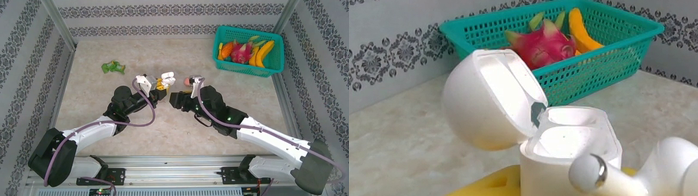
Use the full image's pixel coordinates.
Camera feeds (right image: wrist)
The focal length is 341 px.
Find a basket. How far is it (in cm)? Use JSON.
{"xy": [600, 62], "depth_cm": 56.0}
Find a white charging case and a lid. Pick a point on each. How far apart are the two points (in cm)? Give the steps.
White charging case: at (564, 173), depth ≈ 6.2 cm
Lid: at (488, 101), depth ≈ 6.1 cm
Offset across the image ≈ 1.9 cm
Depth offset = 6.2 − 6.1 = 0.1 cm
Distance = √(offset across the image² + depth offset²) = √(1.9² + 0.1²) = 1.9 cm
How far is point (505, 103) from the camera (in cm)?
6.4
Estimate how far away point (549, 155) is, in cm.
6.7
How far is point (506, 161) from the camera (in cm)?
44.9
